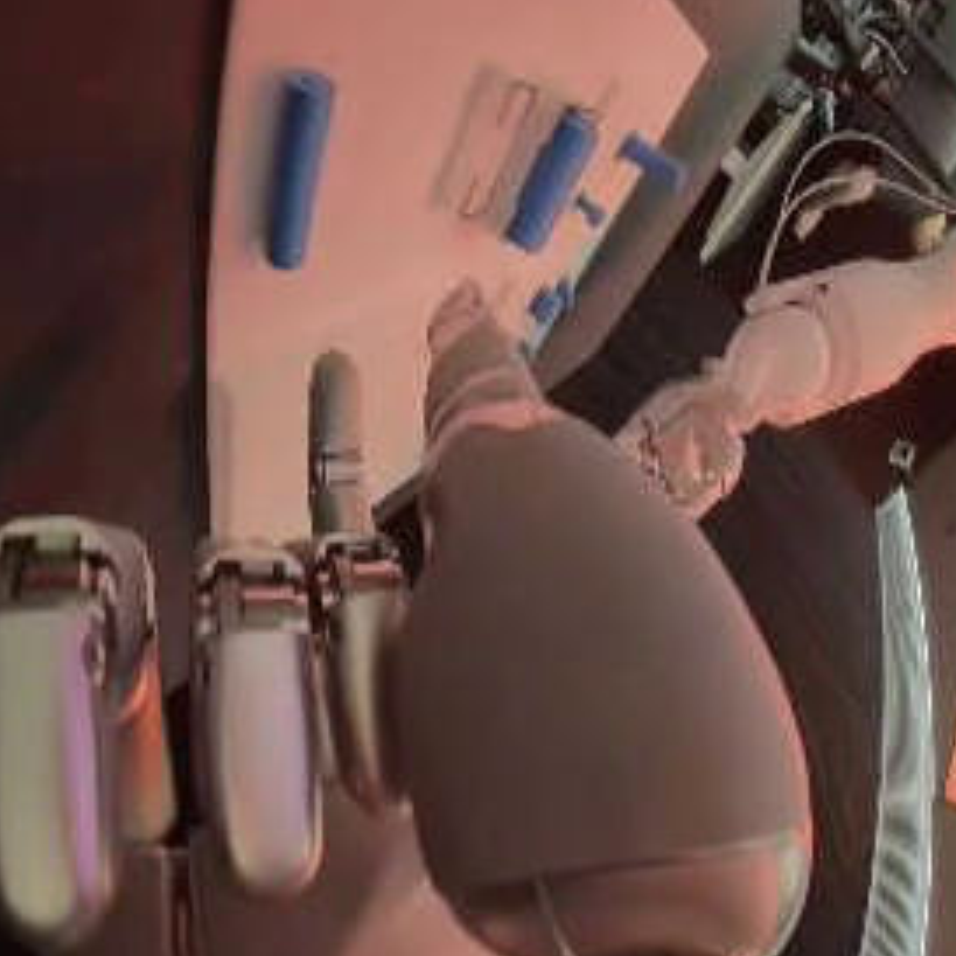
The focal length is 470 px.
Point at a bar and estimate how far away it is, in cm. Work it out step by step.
Pixel: (306, 169)
Endpoints: (280, 267), (310, 73)
Span in pixels = √((310 - 280)² + (267 - 73)²) = 196 px
Actual span ≈ 4.8 cm
Depth = focal length × actual span / span in pixels = 470 × 4.8 / 196 = 11.5 cm
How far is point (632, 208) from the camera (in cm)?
42.6
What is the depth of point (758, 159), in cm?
124.8
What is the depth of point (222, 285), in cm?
14.5
